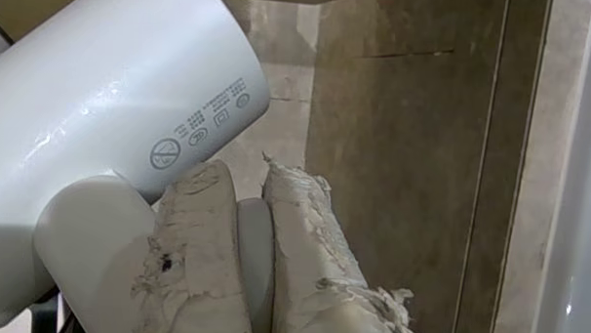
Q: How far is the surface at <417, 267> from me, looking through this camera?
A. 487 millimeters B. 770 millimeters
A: B. 770 millimeters
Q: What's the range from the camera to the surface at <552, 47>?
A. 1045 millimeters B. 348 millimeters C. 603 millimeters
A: C. 603 millimeters
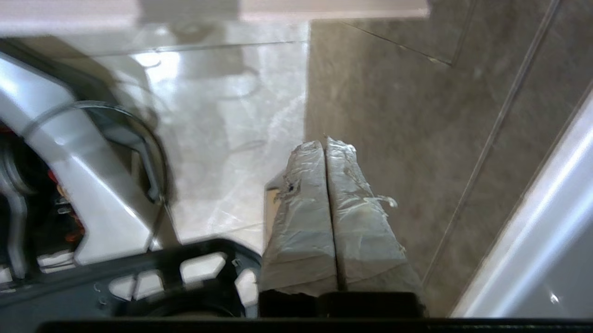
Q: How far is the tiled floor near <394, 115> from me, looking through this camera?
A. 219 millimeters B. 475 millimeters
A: B. 475 millimeters
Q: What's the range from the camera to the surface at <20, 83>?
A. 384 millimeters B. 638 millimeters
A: A. 384 millimeters
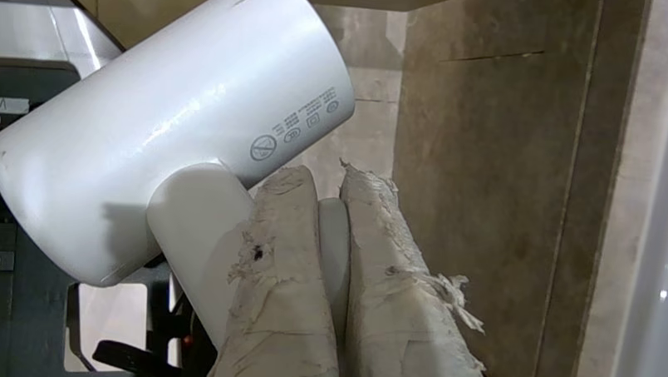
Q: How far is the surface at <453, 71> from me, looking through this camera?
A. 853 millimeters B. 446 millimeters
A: A. 853 millimeters
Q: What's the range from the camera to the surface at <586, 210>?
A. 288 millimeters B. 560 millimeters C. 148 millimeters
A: B. 560 millimeters
